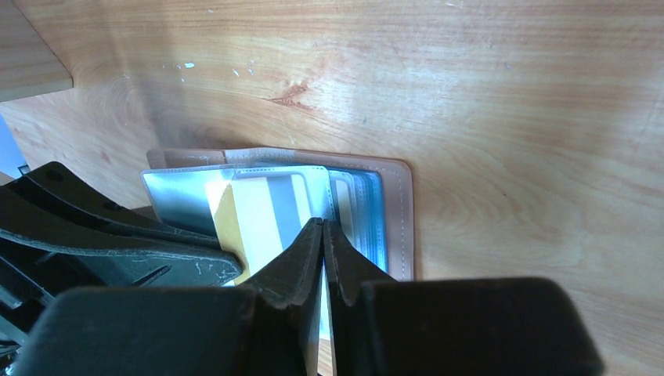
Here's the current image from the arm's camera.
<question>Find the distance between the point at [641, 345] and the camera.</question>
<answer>4.2 inches</answer>
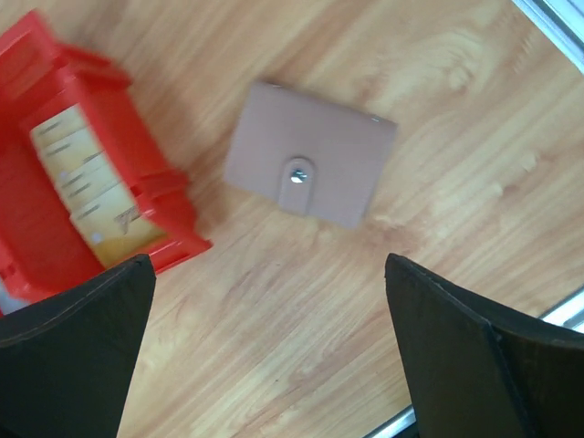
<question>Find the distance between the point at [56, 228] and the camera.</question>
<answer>11.9 inches</answer>
